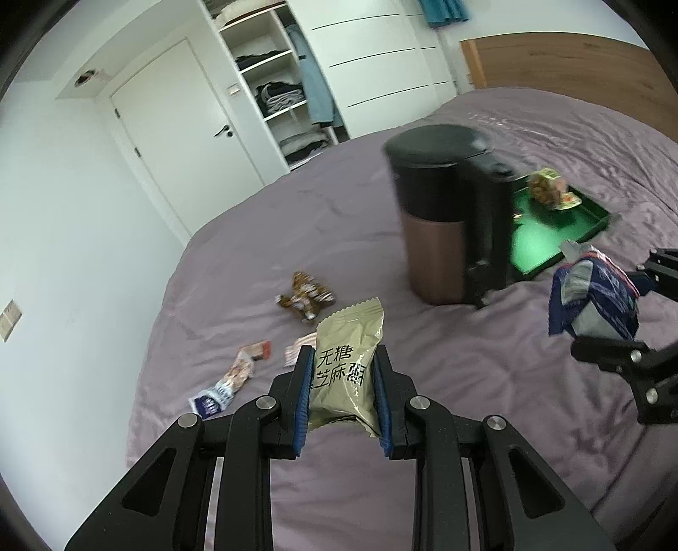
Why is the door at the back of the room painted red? The door is actually white, not red.
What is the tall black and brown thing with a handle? It looks like a lidded jug or kettle.
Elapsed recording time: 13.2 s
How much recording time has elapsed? 13.2 seconds
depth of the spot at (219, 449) 0.061 m
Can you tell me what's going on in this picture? A black gripper holds a small wrapped snack above a bed with a purplish-grey cover, where more wrapped items, a jug and a tray are lying, while another gripper holds a packet at the right.
